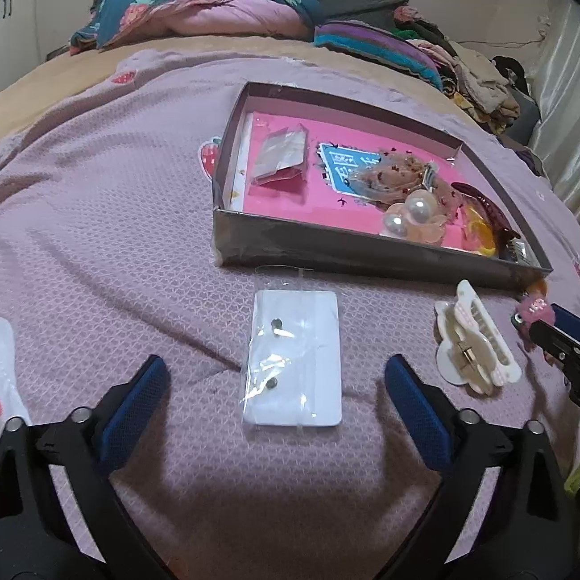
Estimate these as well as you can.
Input: What's the grasp width for the flat white earring card?
Output: About 1.6 in.
Input: Say the depth of the flat white earring card.
Output: About 4.5 in.
Input: For this image, determine the depth of the shallow pink-lined tray.
Output: About 5.4 in.
